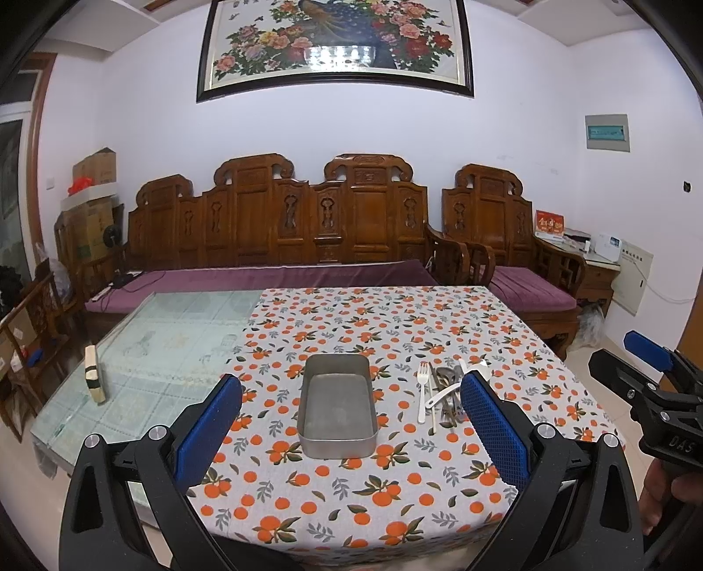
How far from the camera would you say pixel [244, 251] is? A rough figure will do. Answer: Depth: 1.54 m.
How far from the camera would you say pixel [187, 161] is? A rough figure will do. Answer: Depth: 1.40 m.
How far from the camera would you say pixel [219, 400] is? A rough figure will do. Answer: Depth: 0.09 m.
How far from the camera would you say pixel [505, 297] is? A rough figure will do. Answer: Depth: 1.09 m.
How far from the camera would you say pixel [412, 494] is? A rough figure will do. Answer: Depth: 0.30 m.
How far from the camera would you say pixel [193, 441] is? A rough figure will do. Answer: Depth: 0.07 m.
